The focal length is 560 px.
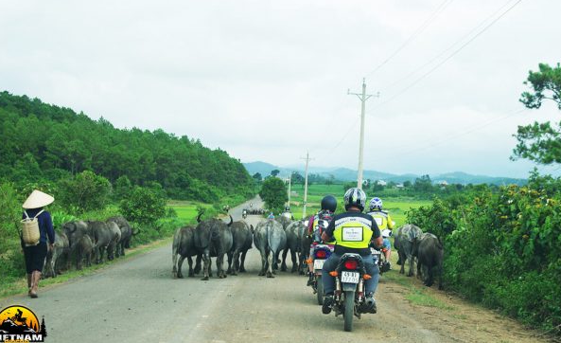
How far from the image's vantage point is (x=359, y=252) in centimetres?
866

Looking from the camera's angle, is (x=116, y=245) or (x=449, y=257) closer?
(x=449, y=257)

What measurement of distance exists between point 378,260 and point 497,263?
2.60 m

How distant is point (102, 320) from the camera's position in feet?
28.0

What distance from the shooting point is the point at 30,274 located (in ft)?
36.4

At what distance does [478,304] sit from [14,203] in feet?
37.3

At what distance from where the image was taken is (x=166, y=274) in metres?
15.8

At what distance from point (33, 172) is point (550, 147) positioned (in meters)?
54.2

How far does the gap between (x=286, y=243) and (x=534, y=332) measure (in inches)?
344

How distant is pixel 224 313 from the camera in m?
9.50

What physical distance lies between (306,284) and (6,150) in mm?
63386

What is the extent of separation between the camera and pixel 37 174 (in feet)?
207

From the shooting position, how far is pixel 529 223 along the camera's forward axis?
10.6 m

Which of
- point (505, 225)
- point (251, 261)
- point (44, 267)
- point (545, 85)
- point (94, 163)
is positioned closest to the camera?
point (505, 225)

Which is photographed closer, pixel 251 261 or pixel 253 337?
pixel 253 337

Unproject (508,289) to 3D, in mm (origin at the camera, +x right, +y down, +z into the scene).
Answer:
(4455, 2301, 10880)

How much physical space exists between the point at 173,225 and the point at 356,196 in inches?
1332

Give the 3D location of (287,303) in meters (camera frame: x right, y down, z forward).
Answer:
(0.13, 2.57, 10.88)

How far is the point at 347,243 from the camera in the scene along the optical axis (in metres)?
8.67

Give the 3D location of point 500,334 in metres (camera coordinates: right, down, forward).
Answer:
(3.51, 2.60, 8.87)

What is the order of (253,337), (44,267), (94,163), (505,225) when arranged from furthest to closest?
(94,163) > (44,267) > (505,225) > (253,337)

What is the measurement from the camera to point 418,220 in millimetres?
20366
